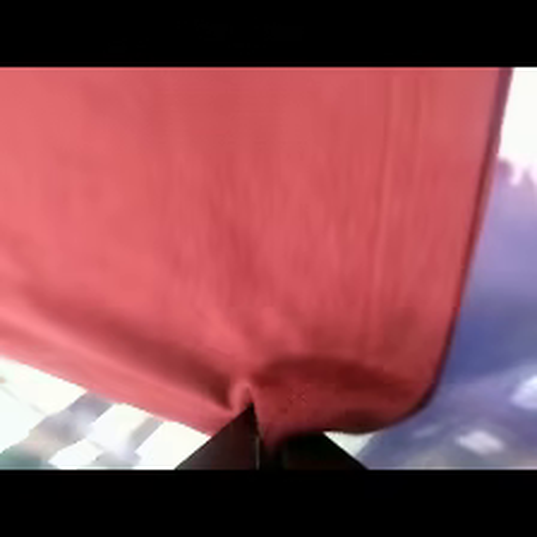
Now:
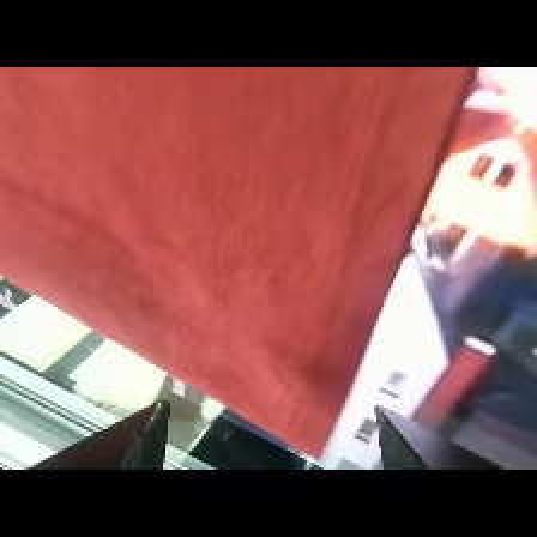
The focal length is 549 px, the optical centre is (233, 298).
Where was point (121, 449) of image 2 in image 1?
on the gripper
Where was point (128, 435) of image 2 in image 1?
on the gripper
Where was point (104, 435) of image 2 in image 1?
on the gripper
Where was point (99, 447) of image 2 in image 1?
on the gripper
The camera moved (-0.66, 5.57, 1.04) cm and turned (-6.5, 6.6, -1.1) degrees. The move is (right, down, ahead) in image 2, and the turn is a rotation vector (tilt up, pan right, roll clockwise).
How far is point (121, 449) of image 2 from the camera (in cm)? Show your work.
Match in image 1: it moves with the camera, so can't triangulate
Depth by eye ≈ 14.9 cm
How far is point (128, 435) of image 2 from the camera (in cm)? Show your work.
Match in image 1: it moves with the camera, so can't triangulate
Depth by eye ≈ 15.8 cm
